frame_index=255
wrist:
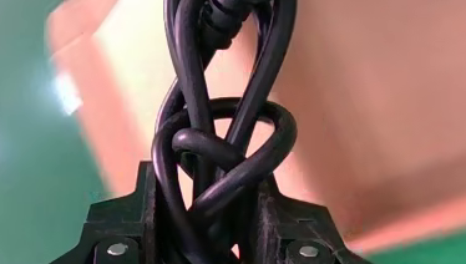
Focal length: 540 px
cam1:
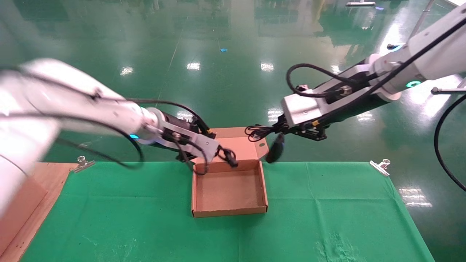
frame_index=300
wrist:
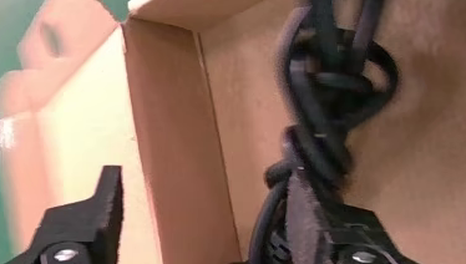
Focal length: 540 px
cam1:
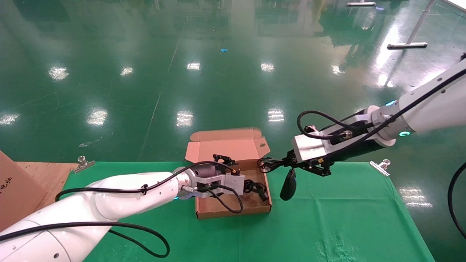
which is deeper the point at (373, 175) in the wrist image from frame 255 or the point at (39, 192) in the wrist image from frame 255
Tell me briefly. The point at (39, 192) in the wrist image from frame 255.
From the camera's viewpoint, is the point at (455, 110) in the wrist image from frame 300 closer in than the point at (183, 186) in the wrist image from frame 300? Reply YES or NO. YES
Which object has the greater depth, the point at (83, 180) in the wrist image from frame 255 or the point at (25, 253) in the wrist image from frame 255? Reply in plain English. Farther: the point at (25, 253) in the wrist image from frame 255
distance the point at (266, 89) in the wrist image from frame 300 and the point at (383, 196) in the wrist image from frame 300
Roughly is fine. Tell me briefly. approx 3 inches
